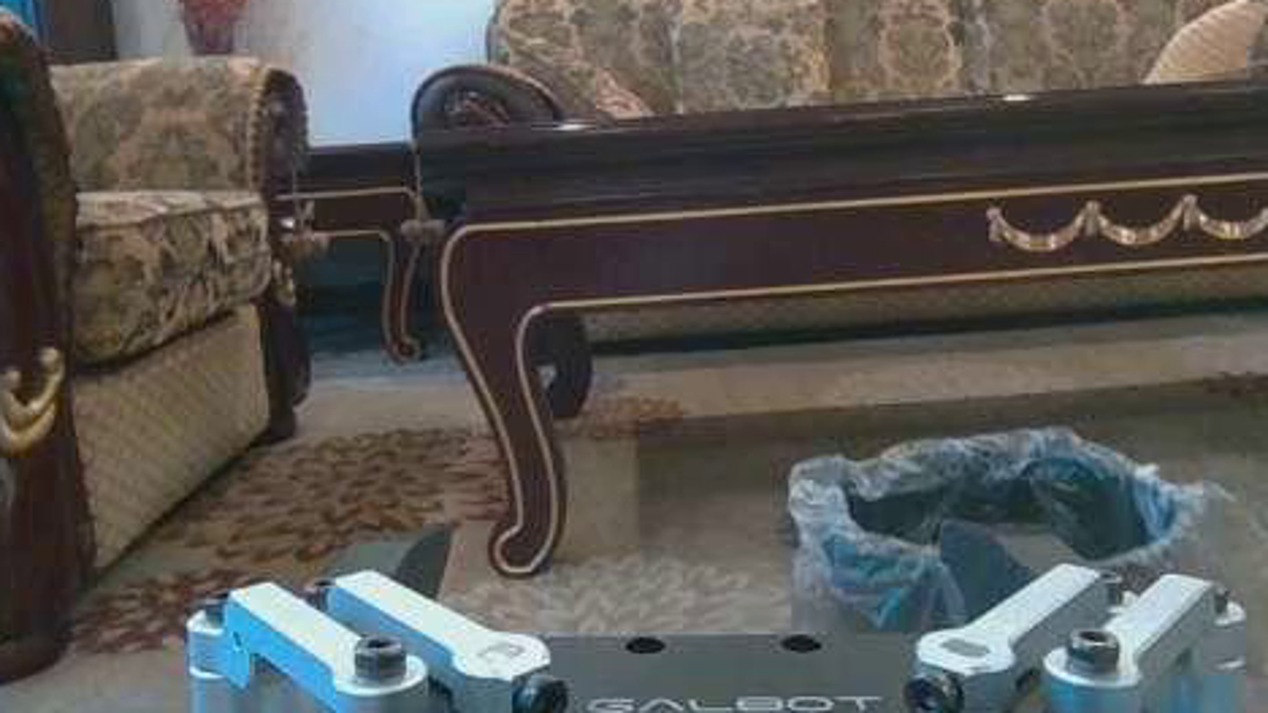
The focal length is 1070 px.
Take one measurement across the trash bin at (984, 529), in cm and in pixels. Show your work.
Actual size ~ 25.3 cm
Edge pixels: (798, 547), (1230, 506)
Size in the image = sqrt((1230 - 798)**2 + (547 - 506)**2) = 434 px
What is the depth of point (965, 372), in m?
2.058
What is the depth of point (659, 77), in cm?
285.2
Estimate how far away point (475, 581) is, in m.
1.240
